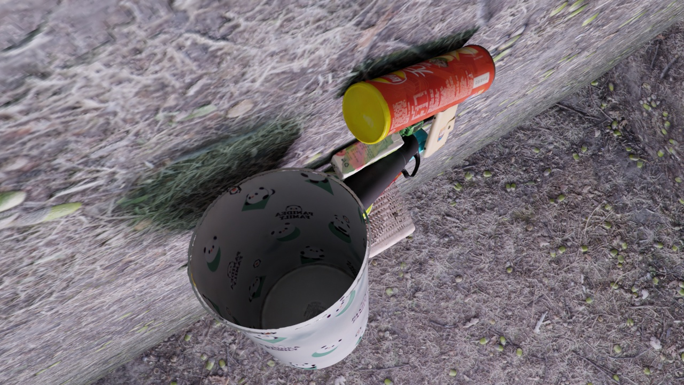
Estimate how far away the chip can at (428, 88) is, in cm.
61.0
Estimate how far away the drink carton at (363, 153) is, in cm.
84.7
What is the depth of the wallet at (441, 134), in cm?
102.1
